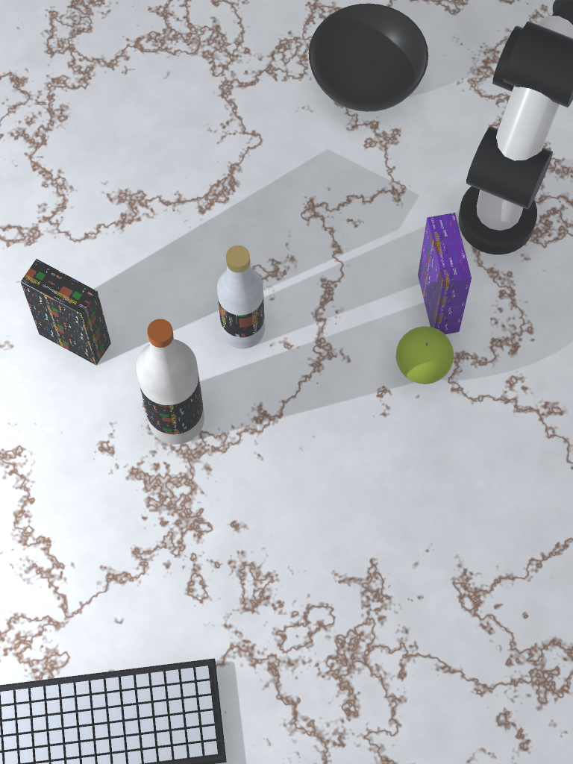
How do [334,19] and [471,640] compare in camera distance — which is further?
[334,19]

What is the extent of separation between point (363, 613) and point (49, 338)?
570mm

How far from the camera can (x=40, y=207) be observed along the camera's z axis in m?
2.414

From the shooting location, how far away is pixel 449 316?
7.489 feet

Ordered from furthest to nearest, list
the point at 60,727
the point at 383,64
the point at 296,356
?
the point at 383,64 → the point at 296,356 → the point at 60,727

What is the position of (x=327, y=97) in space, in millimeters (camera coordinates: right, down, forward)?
(59, -413, 2476)

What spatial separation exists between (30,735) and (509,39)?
1081mm

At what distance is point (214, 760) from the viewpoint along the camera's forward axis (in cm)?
211.9

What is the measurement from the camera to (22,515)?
2.249 m

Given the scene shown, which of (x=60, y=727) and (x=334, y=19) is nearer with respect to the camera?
(x=60, y=727)

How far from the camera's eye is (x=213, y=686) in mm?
2152

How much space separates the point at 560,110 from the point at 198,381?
713 mm

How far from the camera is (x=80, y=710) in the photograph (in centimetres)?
214.2

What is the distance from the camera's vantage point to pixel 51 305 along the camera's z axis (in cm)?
219.8

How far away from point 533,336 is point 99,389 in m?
0.597

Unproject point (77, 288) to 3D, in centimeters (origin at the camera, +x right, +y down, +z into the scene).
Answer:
(-26.6, -11.9, 217.6)

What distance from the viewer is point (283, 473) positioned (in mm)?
2269
